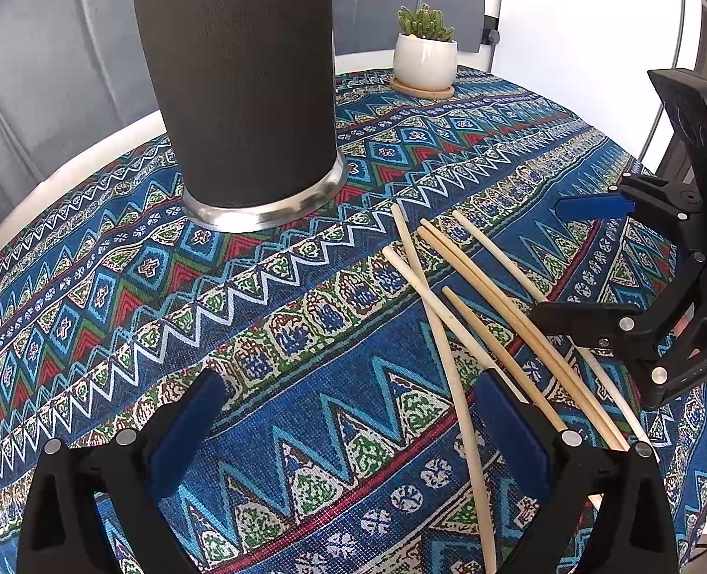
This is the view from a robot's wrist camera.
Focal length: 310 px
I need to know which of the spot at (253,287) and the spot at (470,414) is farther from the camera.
The spot at (253,287).

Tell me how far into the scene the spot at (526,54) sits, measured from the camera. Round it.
52cm.

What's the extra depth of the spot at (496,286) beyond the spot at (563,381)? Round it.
3cm.

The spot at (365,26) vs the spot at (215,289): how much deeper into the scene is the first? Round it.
25cm.

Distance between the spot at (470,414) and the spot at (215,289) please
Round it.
13cm.

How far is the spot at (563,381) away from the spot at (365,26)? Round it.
57cm.

